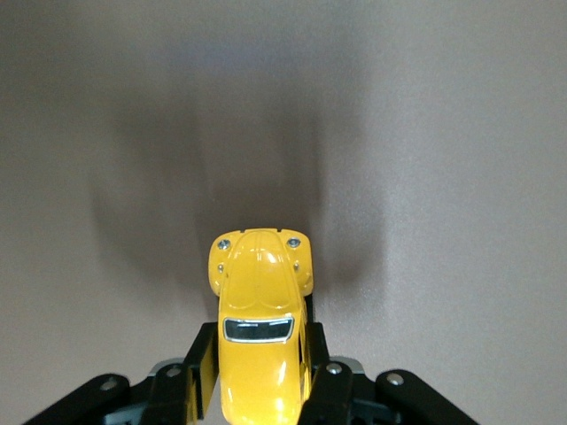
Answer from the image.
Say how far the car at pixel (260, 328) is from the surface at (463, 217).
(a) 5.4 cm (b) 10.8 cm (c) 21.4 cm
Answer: b
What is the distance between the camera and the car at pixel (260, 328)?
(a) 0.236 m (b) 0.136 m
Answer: b
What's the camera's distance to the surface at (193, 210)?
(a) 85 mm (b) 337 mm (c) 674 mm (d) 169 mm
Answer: d
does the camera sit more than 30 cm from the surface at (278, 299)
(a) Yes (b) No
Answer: b
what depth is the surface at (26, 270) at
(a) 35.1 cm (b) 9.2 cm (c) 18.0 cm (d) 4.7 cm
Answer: c
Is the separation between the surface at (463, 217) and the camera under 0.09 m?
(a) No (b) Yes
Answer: a
